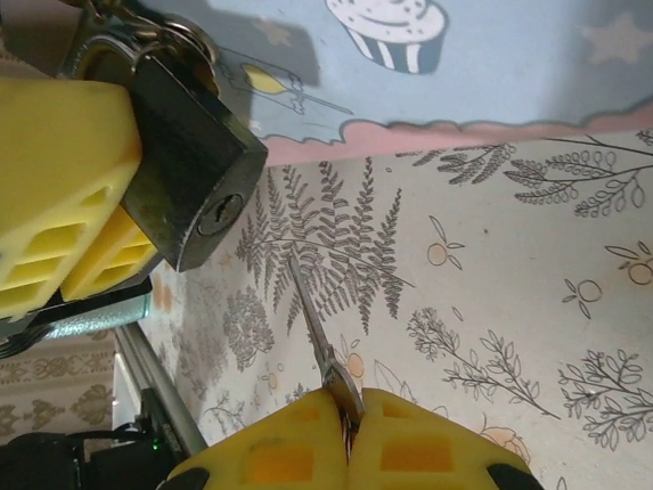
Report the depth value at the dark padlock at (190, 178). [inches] Approx. 3.2 inches.
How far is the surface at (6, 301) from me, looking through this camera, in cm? Approx. 10.1 centimetres.
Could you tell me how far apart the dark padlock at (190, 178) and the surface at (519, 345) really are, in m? Approx. 0.102 metres.
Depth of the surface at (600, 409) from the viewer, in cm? Approx. 10.9 centimetres.
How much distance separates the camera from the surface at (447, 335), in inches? Approx. 5.9 inches.
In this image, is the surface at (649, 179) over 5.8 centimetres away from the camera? Yep.
